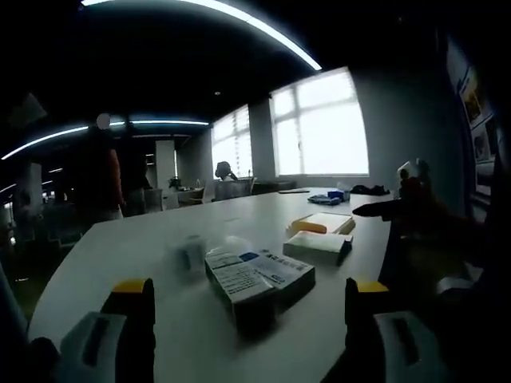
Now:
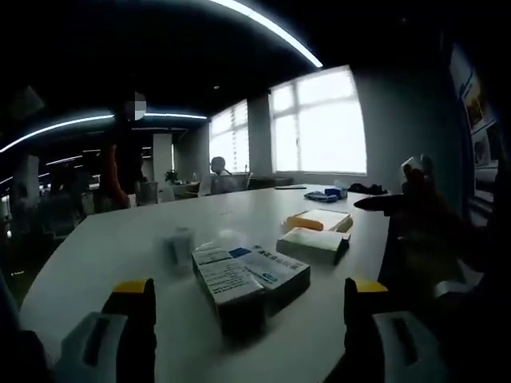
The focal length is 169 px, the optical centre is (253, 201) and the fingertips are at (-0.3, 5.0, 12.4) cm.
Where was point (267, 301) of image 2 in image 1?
[276, 300]
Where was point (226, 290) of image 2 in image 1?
[240, 290]
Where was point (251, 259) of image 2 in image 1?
[259, 263]
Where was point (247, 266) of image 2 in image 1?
[256, 269]
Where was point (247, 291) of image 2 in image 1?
[258, 291]
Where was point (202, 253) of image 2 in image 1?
[214, 258]
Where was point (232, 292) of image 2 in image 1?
[245, 292]
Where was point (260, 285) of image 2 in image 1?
[270, 285]
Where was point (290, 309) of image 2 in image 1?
[296, 307]
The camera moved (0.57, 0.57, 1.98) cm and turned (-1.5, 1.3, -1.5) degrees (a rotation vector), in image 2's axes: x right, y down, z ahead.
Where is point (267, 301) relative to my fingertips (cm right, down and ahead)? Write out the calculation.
Match in image 1: (276, 300)
Lens distortion: too large to triangulate
Depth by eye ≈ 18.1 cm
Right of the camera ≈ 1.8 cm
Down from the camera ≈ 12.2 cm
Offset = (right, down, depth) - fingertips = (1.8, 12.2, 18.1) - (-0.3, 5.0, 12.4) = (2.1, 7.2, 5.7) cm
Would the fingertips close on that exact spot? no
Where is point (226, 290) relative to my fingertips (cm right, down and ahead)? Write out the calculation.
Match in image 1: (240, 290)
Lens distortion: too large to triangulate
Depth by eye ≈ 14.7 cm
Right of the camera ≈ -2.6 cm
Down from the camera ≈ 8.6 cm
Offset = (right, down, depth) - fingertips = (-2.6, 8.6, 14.7) - (-0.3, 5.0, 12.4) = (-2.3, 3.6, 2.3) cm
Would the fingertips close on that exact spot? no
